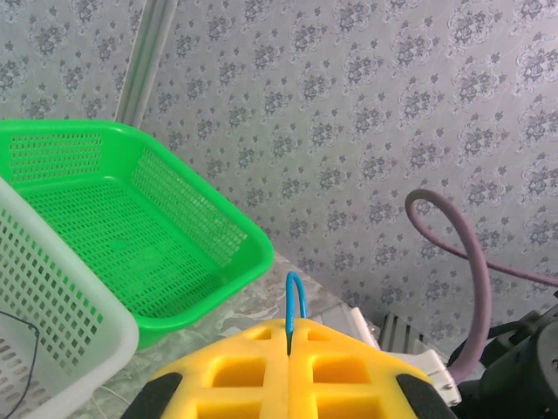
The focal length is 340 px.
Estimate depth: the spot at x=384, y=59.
~57.3 cm
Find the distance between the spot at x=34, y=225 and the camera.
~32.8 cm
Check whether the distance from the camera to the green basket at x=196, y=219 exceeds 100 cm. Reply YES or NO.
NO
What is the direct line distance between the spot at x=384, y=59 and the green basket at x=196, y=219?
~41.1 cm
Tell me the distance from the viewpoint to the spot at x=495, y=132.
~54.2 cm
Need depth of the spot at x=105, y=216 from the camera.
~52.6 cm
